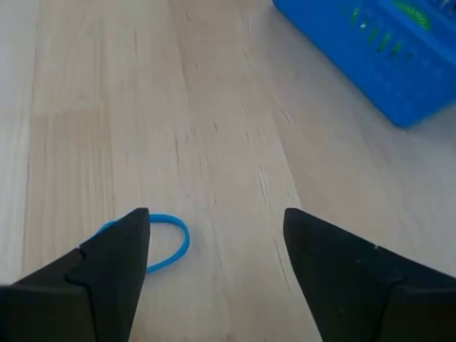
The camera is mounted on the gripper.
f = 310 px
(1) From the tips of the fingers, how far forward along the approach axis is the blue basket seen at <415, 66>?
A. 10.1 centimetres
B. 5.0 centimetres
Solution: B
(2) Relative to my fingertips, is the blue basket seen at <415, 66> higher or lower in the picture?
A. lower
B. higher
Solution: B
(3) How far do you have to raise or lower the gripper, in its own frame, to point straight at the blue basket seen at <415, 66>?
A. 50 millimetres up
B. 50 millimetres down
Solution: A
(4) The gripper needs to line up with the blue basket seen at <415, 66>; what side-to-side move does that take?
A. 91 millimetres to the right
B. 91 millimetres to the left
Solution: A
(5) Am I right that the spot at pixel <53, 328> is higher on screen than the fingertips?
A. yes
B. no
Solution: B
